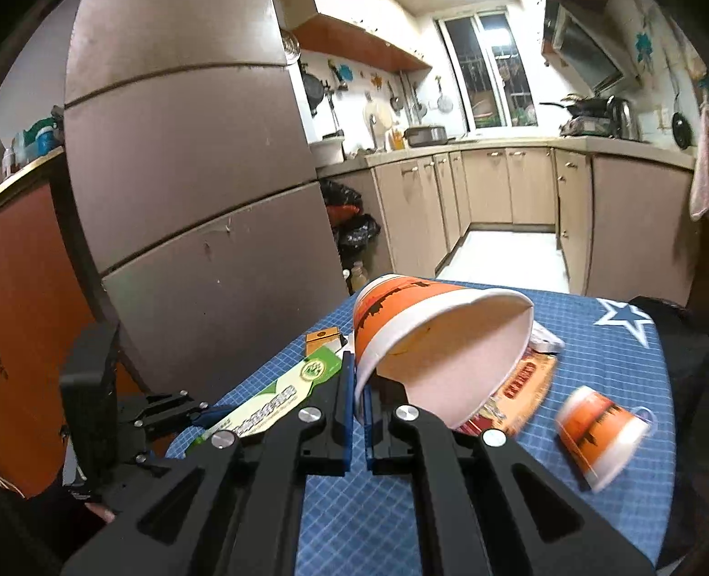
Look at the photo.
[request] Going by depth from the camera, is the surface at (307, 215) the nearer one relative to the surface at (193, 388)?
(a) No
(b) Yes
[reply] (a)
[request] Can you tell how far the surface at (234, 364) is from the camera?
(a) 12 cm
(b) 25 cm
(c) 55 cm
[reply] (c)
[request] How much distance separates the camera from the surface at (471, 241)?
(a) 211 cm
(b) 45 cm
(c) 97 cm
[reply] (a)
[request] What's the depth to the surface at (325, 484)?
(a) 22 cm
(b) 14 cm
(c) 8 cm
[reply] (a)
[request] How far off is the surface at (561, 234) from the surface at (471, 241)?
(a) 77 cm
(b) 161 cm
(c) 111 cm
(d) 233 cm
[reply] (a)
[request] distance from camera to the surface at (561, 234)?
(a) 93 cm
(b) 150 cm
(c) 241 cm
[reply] (b)
